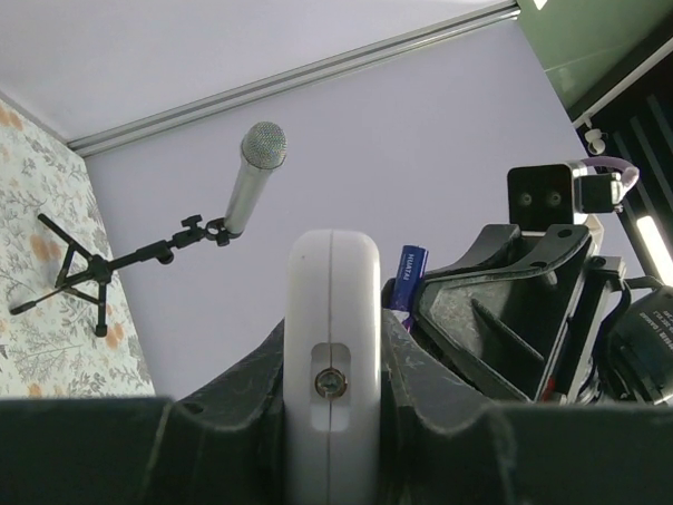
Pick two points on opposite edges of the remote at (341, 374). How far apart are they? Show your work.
True size ≈ 1.6 cm
Endpoints: (284, 374), (379, 374)
Size in the image = 379 - 284 = 95 px
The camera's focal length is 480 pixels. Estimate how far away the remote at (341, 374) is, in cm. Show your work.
Distance from the camera = focal length × true size / size in the image = 480 × 1.6 / 95 = 8.1 cm
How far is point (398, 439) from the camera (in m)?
0.082
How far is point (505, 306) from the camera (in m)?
0.220
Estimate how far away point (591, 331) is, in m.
0.233
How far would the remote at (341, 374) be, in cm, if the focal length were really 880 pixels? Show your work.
Distance from the camera = focal length × true size / size in the image = 880 × 1.6 / 95 = 14.8 cm
